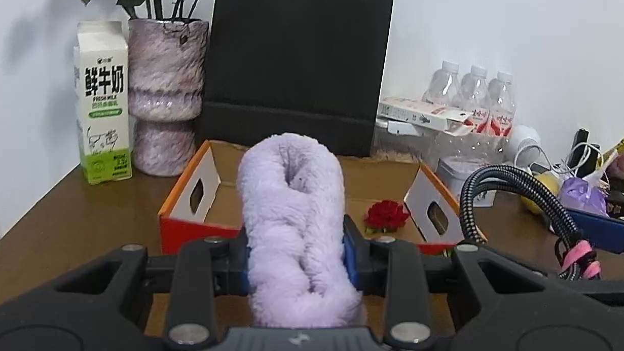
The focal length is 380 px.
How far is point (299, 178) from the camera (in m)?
0.143
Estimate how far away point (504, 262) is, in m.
0.085
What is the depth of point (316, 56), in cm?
53.6
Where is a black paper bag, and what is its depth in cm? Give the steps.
Location: (298, 44)
Edge pixels: (208, 48), (381, 73)
Apparent span = √((381 - 208)² + (73 - 48)²) = 175 px
True span ≈ 25.4 cm
Depth = focal length × true span / apparent span = 380 × 25.4 / 175 = 55.2 cm
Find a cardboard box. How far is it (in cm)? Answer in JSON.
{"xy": [202, 205], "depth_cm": 46.4}
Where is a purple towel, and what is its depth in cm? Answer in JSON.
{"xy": [303, 289], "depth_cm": 10.0}
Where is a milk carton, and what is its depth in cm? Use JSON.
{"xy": [101, 51], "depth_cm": 46.7}
